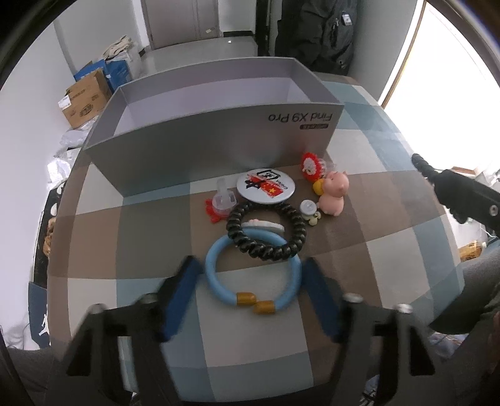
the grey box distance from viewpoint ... 4 inches
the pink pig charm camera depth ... 5 inches
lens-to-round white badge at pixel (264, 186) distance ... 5 inches
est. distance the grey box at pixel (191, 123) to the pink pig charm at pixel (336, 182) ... 4 inches
